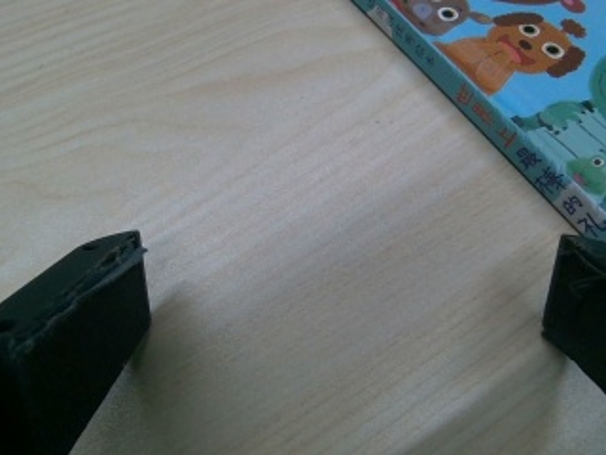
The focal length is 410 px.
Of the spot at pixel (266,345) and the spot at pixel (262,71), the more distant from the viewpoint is the spot at pixel (262,71).
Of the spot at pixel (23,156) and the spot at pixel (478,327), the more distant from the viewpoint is the spot at pixel (23,156).
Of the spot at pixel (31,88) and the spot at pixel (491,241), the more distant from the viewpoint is the spot at pixel (31,88).
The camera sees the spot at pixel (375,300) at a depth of 9.8 cm.
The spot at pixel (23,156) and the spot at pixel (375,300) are 10.8 cm apart.
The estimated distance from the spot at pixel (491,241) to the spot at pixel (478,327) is 2.3 cm.
